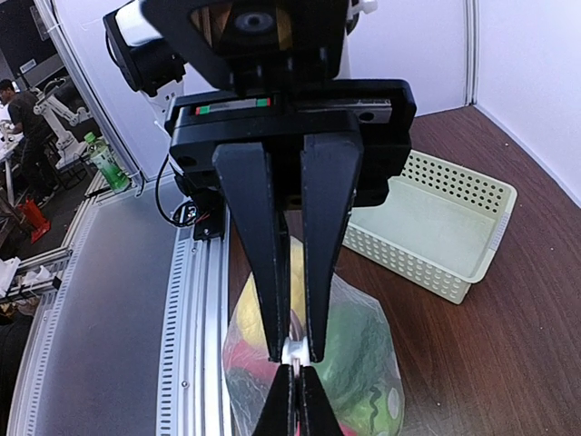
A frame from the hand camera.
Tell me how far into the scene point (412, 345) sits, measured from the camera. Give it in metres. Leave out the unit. 0.38
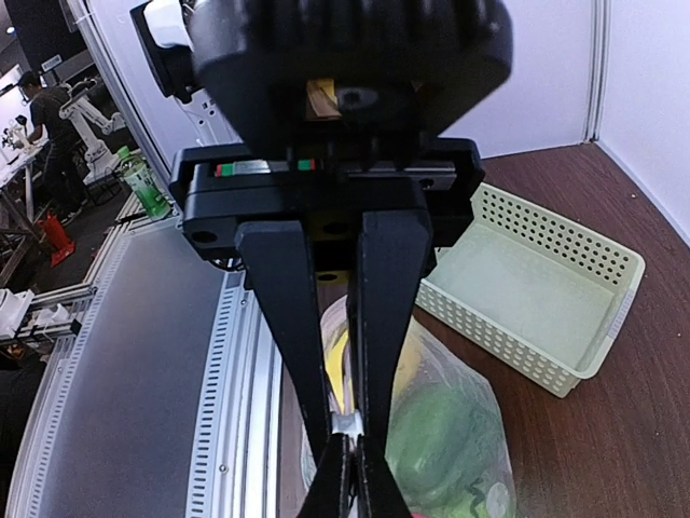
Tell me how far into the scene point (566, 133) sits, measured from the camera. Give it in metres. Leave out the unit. 0.73
